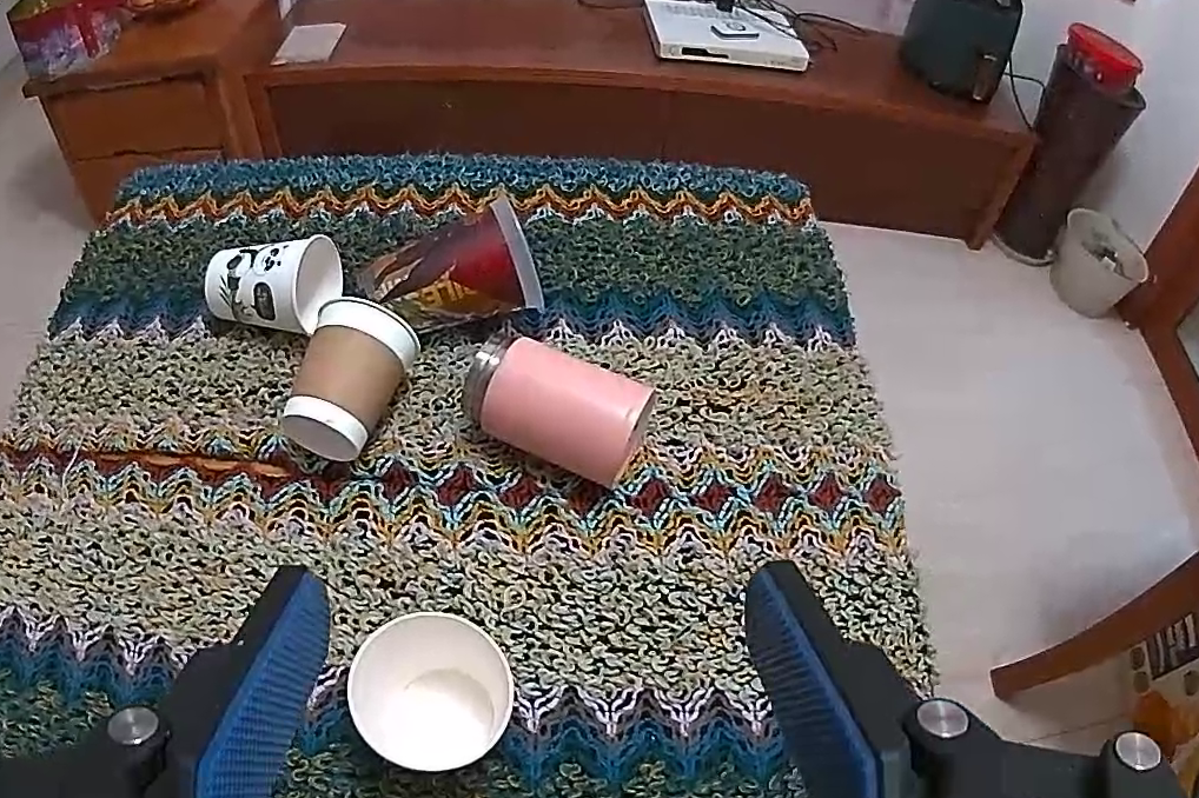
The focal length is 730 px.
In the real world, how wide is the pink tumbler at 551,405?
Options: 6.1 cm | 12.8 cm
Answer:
6.1 cm
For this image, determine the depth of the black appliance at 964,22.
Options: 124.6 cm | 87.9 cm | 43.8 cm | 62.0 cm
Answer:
124.6 cm
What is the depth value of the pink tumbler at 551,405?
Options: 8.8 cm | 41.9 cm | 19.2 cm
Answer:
41.9 cm
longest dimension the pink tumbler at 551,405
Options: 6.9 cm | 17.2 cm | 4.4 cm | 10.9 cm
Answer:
10.9 cm
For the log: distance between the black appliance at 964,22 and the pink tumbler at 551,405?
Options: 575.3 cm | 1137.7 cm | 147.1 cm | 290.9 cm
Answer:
147.1 cm
